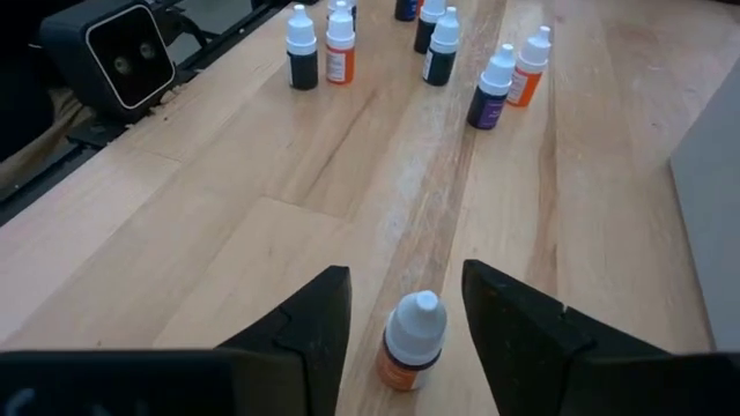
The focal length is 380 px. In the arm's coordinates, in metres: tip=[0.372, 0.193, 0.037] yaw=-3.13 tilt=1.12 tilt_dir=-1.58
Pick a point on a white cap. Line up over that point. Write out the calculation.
White cap: at (417, 319)
Going straight down, the gripper lands at: (394, 339)
Gap right in the picture ~ 0.003 m
Gap up in the picture ~ -0.013 m (measured in the arm's xy plane; from this camera angle, the point appears above the landing spot)
Picture right, in the arm's axes = (cos(yaw), sin(yaw)) = (cos(-3.13), sin(-3.13)) = (-1.000, -0.012)
Picture up, in the arm's axes = (-sin(yaw), cos(yaw)) = (0.012, -1.000)
Move = gap right * picture right + gap up * picture up = 0.003 * (-1.000, -0.012) + (-0.013) * (0.012, -1.000) = (-0.003, 0.013) m
Target = tip + move = (0.372, 0.193) + (-0.003, 0.013) = (0.369, 0.206) m
Distance to move = sqrt((-0.003)**2 + 0.013**2) = 0.013 m
Lined up already (within 0.02 m)? 0.013 < 0.02, so yes
